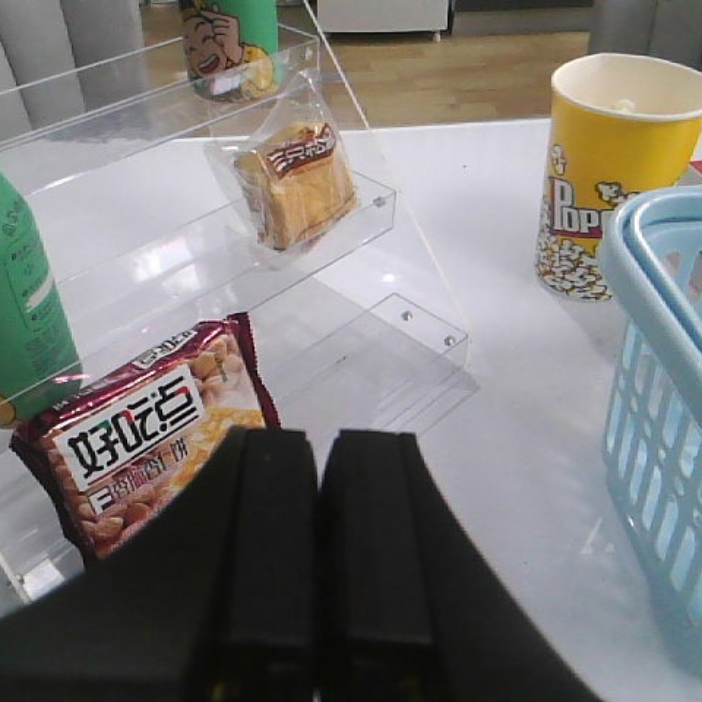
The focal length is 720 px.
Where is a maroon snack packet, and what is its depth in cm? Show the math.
Position in the image: (114, 449)
Endpoints: (51, 497), (258, 376)
Size in the image = √((258 − 51)² + (497 − 376)²) = 240 px
Real size ≈ 13.1 cm
Distance = focal length × real size ÷ size in the image = 720 × 13.1 ÷ 240 = 39.3 cm
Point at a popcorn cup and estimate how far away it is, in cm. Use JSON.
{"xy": [632, 138], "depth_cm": 51.3}
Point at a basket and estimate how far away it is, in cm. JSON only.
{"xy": [693, 259], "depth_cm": 41.8}
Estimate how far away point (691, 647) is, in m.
0.382
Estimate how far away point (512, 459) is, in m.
0.496
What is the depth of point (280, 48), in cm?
48.7
